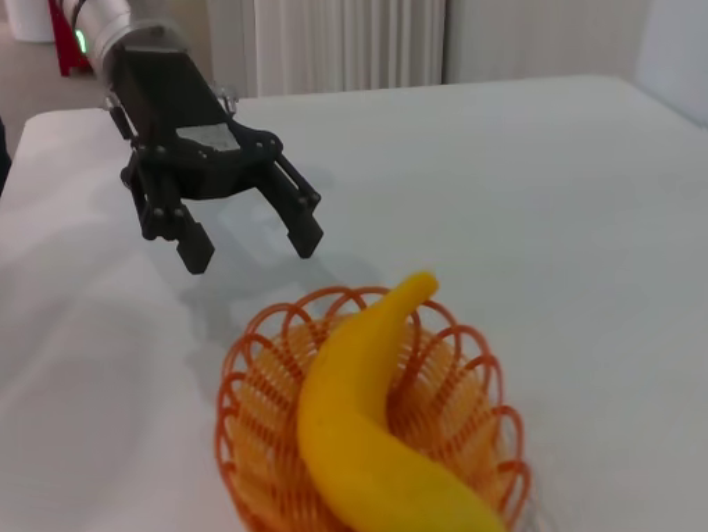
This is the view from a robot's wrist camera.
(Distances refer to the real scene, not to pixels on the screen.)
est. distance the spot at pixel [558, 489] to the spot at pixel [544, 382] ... 7.7 centimeters
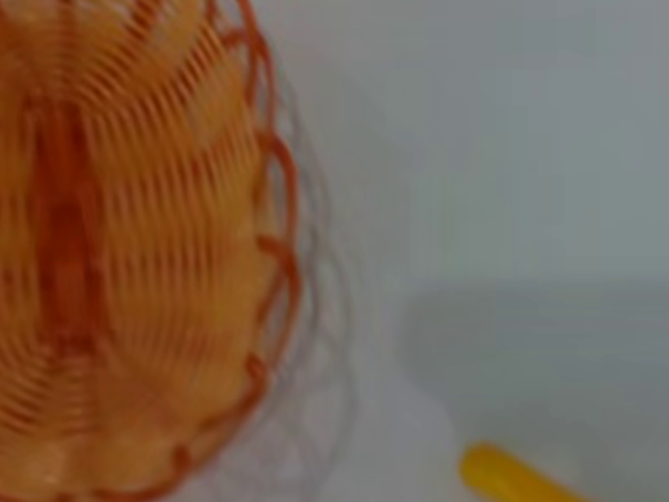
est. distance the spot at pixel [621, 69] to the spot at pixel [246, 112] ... 13.7 centimeters
